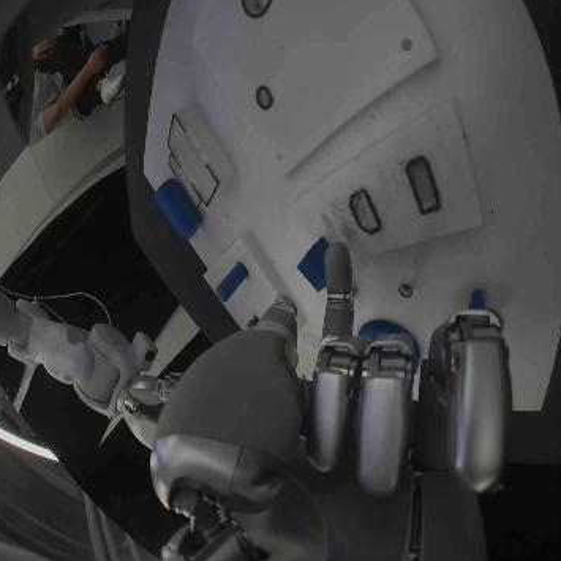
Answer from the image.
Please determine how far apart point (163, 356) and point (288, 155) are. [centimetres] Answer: ~190.2 centimetres
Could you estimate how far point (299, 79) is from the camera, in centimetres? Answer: ~9.7 centimetres
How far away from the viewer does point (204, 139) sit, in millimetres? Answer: ~161 millimetres
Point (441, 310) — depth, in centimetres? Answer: ~12.1 centimetres
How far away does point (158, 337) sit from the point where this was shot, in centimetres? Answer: ~160.2 centimetres
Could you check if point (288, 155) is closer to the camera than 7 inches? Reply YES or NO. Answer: YES
